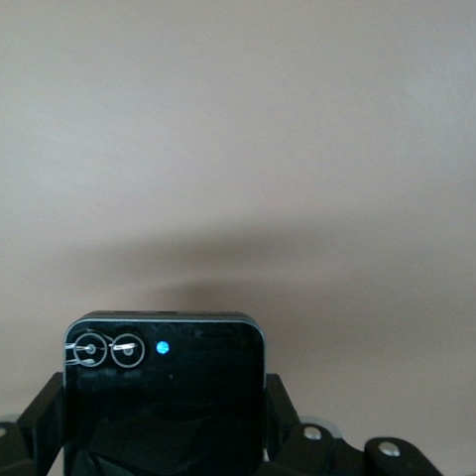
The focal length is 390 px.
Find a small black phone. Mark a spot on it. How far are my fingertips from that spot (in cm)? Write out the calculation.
Where the fingertips would meet: at (166, 387), depth ≈ 16.4 cm
Small black phone: at (164, 387), depth ≈ 13.6 cm
Ahead = object depth − fingertip depth = 13.6 − 16.4 = -2.8 cm
Right of the fingertips ≈ 0.1 cm
Down from the fingertips ≈ -1.1 cm
Distance = √(ahead² + right² + down²) = √((-2.8)² + 0.1² + (-1.1)²) = 3.0 cm
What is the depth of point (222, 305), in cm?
28.7
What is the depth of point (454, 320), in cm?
30.3
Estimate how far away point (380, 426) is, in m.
0.311
